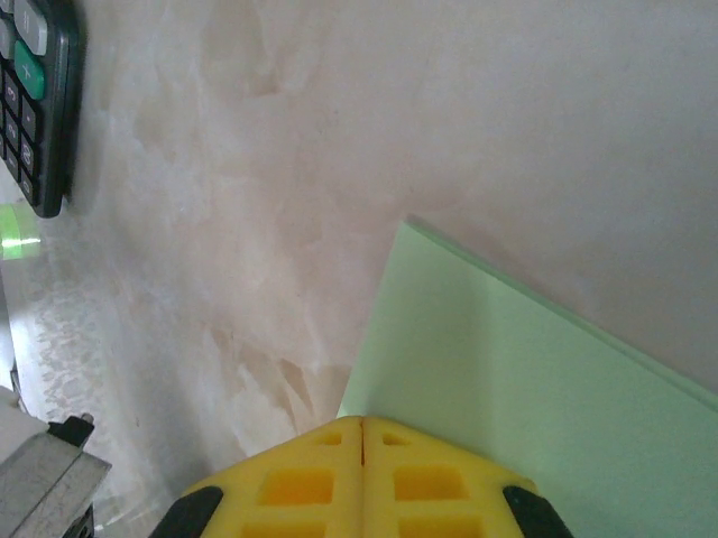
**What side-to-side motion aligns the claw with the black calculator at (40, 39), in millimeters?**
left by 125 mm

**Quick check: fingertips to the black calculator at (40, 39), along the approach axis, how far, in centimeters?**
12.6 cm

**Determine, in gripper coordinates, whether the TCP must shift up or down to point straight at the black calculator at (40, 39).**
up

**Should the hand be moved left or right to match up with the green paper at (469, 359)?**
right

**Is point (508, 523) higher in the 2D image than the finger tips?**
no

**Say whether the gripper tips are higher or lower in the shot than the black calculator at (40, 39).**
lower

